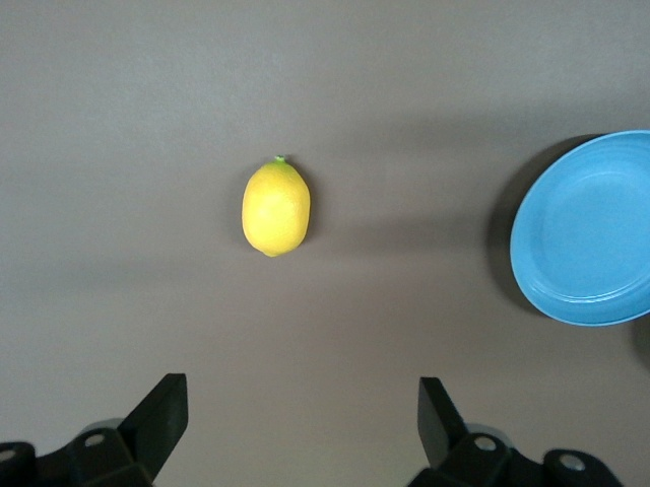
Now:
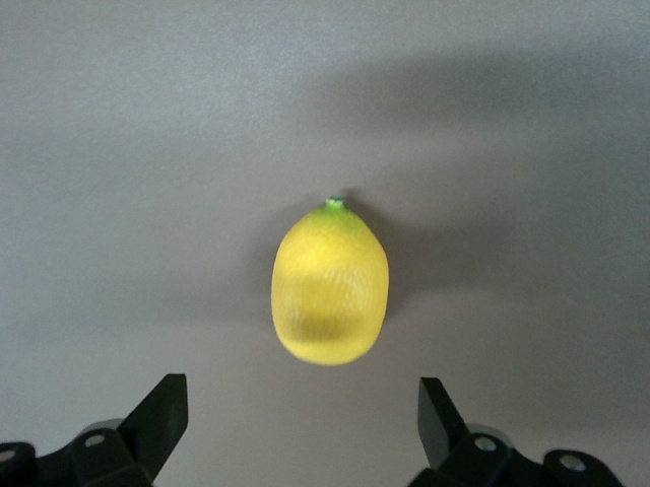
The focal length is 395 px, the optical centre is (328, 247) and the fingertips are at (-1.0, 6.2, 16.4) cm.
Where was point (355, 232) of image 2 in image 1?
[290, 173]
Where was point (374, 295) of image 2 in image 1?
[300, 207]
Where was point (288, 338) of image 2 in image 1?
[252, 238]
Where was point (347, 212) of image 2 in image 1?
[287, 164]
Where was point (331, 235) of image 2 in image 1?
[276, 173]
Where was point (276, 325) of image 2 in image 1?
[245, 230]
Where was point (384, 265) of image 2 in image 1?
[306, 192]
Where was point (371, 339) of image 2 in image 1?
[300, 234]
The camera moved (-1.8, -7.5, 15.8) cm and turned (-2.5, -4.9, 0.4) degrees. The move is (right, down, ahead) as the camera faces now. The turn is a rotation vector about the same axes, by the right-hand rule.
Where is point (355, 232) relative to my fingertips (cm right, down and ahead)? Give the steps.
In image 1: (290, 173)
Lens distortion: small
Without the rotation = (290, 173) rotated by (2.5, 4.9, -0.4) degrees = (323, 156)
Parallax in y = 156 - 232 = -76 px
Pixels from centre = 156 - 247 = -91 px
Depth = (focal length * move down - pixels from centre * move ahead) / parallax = (395 * (-7.5) - (-91) * 15.8) / (-76) = (-2962.5 - (-1437.8)) / (-76) = -1524.7 / (-76) = 20.1 cm
Right of the camera = (x - centre x) * depth / focal length = (355 - 328) * 20.1 / 395 = 1.4 cm
Down from the camera = (y - centre y) * depth / focal length = (232 - 247) * 20.1 / 395 = -0.8 cm
Offset = (right, down, depth) - fingertips = (1.4, -0.8, 20.1) - (-1.0, 6.2, 16.4) = (2.4, -7.0, 3.7) cm
Between the fingers? no
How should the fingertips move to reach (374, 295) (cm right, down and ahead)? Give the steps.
In image 1: (300, 207)
Lens distortion: small
Without the rotation = (300, 207) rotated by (2.5, 4.9, -0.4) degrees = (333, 190)
Parallax in y = 190 - 295 = -105 px
Pixels from centre = 190 - 247 = -57 px
Depth = (focal length * move down - pixels from centre * move ahead) / parallax = (395 * (-7.5) - (-57) * 15.8) / (-105) = (-2962.5 - (-900.6)) / (-105) = -2061.9 / (-105) = 19.6 cm
Right of the camera = (x - centre x) * depth / focal length = (374 - 328) * 19.6 / 395 = 2.3 cm
Down from the camera = (y - centre y) * depth / focal length = (295 - 247) * 19.6 / 395 = 2.4 cm
Offset = (right, down, depth) - fingertips = (2.3, 2.4, 19.6) - (-1.0, 6.2, 16.4) = (3.3, -3.8, 3.2) cm
Between the fingers? no
